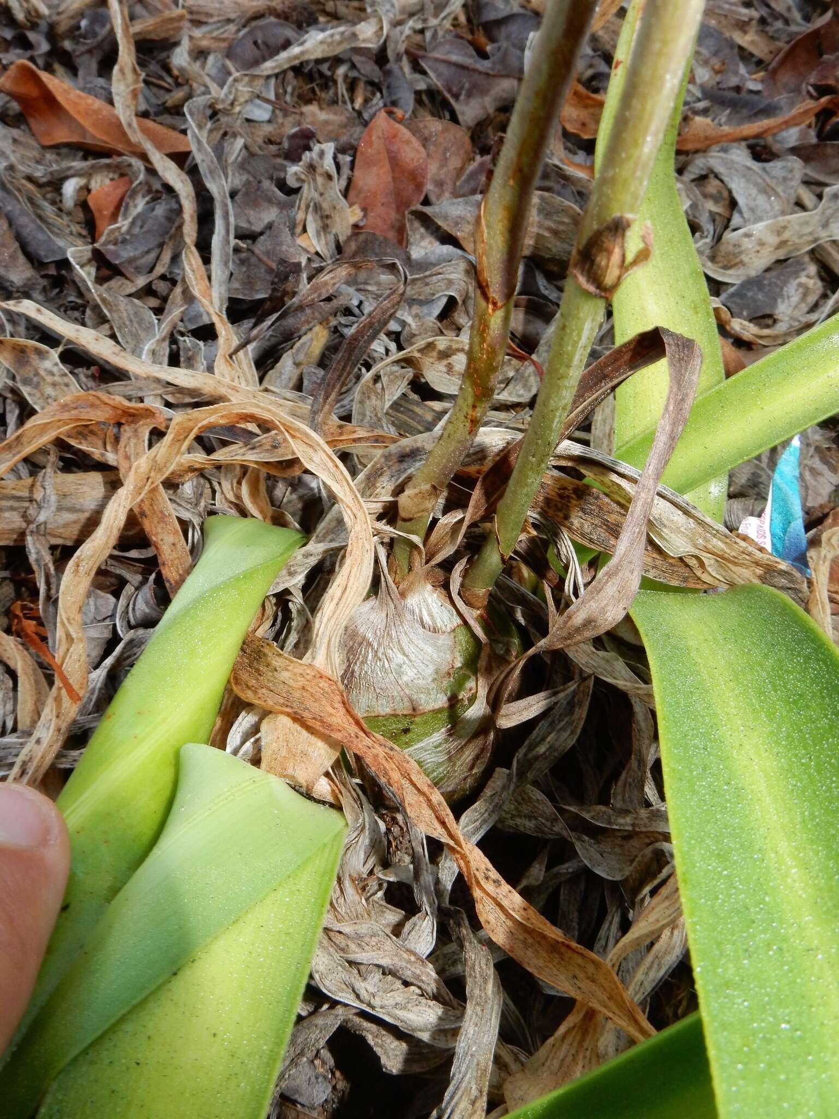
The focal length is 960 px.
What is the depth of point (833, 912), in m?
0.176
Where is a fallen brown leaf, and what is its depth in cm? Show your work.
Pixel: (435, 823)
Edges: (247, 638), (640, 1037)
Size in the image = sqrt((640 - 247)^2 + (1037 - 638)^2) = 560 px
Physical size: about 14.0 cm
Distance from the camera = focal length * physical size / size in the image = 960 * 14.0 / 560 = 24.0 cm
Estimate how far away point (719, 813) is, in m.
0.188
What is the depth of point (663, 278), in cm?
30.9
